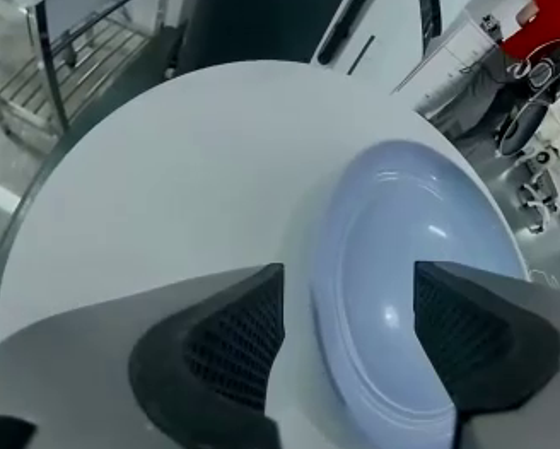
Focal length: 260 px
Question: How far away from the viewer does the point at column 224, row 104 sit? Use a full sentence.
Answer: The depth at the point at column 224, row 104 is 178 mm.

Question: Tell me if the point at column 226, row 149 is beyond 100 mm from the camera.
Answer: Yes.

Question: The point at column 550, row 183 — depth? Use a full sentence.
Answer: The point at column 550, row 183 appears at a camera distance of 1575 mm.

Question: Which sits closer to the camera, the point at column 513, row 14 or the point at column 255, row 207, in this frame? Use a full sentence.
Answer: The point at column 513, row 14 and the point at column 255, row 207 differ in depth, and the closer of them is the point at column 255, row 207.

